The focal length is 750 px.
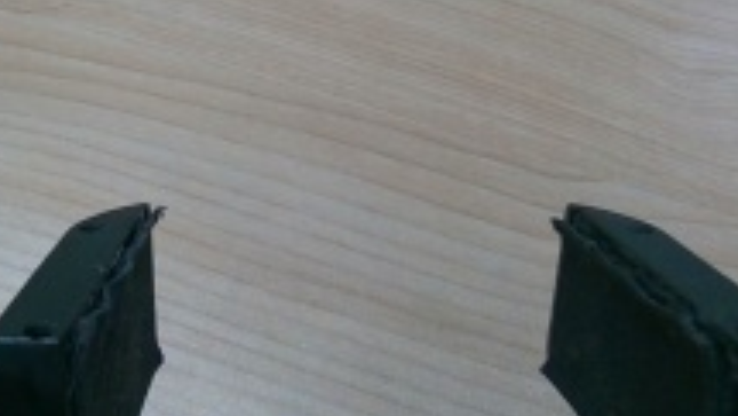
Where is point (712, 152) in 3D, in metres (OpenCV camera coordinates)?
(0.085, -0.014, 0.196)

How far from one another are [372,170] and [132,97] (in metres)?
0.067

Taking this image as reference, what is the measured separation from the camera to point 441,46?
0.212 metres

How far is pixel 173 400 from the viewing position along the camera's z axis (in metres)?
0.147

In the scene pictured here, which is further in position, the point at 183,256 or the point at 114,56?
the point at 114,56

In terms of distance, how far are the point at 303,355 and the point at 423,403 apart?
2.6cm

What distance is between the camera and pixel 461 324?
0.162 metres

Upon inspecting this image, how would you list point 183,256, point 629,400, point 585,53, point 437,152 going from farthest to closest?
point 585,53
point 437,152
point 183,256
point 629,400

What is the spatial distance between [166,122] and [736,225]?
0.140m

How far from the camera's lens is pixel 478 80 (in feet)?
0.672

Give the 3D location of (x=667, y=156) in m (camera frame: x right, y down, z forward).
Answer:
(0.073, -0.013, 0.194)

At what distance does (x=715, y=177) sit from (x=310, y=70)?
0.105 m

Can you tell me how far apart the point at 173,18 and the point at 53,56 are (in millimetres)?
35

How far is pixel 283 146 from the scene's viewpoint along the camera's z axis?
186mm

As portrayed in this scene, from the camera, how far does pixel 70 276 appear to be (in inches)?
3.09

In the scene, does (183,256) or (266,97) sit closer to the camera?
(183,256)

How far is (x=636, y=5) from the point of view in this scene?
22.7 cm

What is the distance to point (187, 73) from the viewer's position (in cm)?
19.9

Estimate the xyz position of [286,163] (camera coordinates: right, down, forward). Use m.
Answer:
(-0.021, -0.011, 0.184)

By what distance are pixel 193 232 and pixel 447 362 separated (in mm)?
64

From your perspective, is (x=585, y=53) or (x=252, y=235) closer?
(x=252, y=235)

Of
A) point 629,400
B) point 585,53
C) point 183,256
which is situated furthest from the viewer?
point 585,53

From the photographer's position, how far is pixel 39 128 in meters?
0.184
